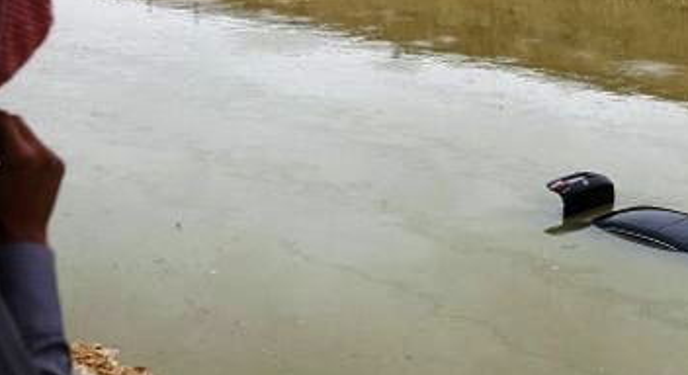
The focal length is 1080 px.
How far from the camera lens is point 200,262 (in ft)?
24.2

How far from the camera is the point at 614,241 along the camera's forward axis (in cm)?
800

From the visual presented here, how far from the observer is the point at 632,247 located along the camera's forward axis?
788 cm

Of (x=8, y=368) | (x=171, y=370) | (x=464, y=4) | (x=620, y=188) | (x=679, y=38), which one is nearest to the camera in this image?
(x=8, y=368)

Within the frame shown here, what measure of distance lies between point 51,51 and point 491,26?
7906 millimetres

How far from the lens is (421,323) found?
6609mm

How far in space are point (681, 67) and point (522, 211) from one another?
8135mm

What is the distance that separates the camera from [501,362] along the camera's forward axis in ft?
20.2

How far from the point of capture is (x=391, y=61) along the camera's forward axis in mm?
15440

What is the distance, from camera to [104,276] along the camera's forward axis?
7070mm

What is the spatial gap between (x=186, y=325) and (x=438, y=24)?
13590 mm

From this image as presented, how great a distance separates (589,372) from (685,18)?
15.6m

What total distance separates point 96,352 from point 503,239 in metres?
3.59

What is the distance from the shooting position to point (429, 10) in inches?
821

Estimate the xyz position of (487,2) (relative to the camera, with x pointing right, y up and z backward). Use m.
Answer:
(2.93, 3.77, -21.89)

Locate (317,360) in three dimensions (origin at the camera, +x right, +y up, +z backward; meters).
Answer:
(-0.15, -0.96, -6.04)

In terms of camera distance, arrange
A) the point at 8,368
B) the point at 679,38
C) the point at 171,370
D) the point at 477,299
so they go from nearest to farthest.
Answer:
the point at 8,368 < the point at 171,370 < the point at 477,299 < the point at 679,38

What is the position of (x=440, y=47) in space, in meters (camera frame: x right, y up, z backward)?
(1.51, 2.19, -16.83)

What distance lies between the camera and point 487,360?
617 cm

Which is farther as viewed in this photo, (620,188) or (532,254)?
(620,188)

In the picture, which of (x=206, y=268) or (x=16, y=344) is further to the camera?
(x=206, y=268)

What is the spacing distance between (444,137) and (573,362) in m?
5.04

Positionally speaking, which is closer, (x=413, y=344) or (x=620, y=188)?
(x=413, y=344)
